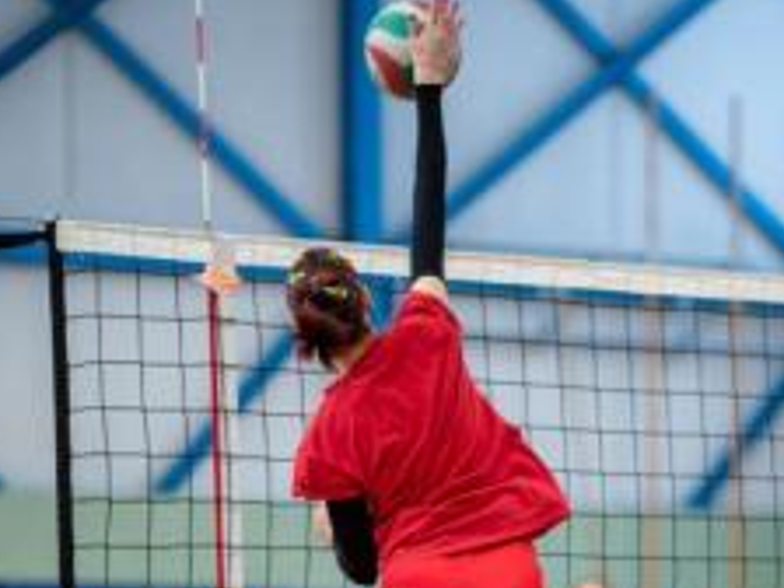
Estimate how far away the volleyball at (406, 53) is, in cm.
657.4
